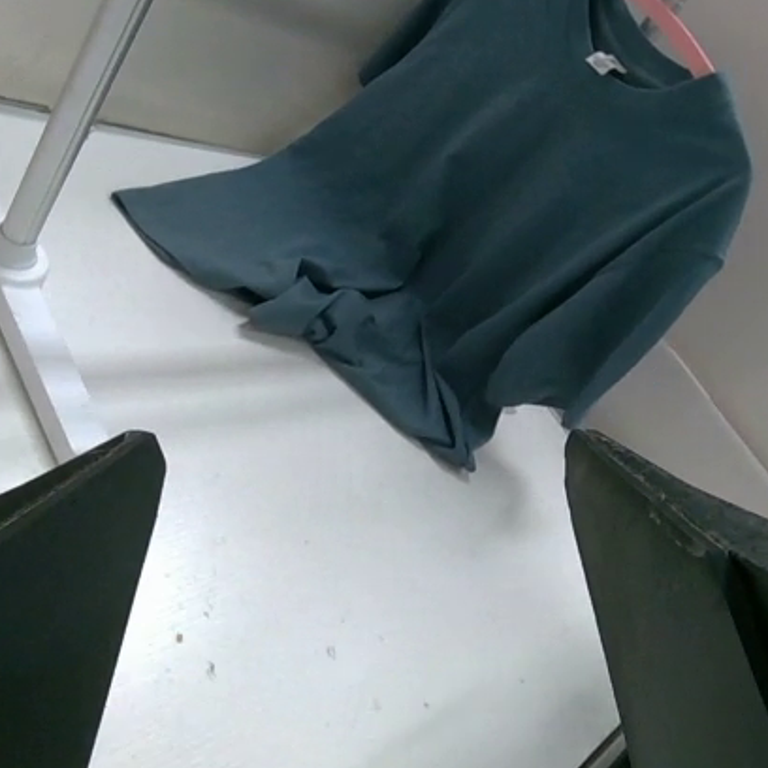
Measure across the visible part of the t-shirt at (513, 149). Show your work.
Physical size ≈ 41.8 cm
Edge pixels: (309, 342), (641, 30)
Size in the image = √((641 − 309)² + (342 − 30)²) = 456 px
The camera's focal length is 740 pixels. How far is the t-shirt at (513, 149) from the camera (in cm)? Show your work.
Depth = focal length × physical size ÷ size in the image = 740 × 41.8 ÷ 456 = 67.8 cm
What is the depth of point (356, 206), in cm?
82.8
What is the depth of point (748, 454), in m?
0.815
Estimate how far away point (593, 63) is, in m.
0.683
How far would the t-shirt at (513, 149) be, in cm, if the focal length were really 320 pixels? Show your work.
Depth = focal length × physical size ÷ size in the image = 320 × 41.8 ÷ 456 = 29.3 cm
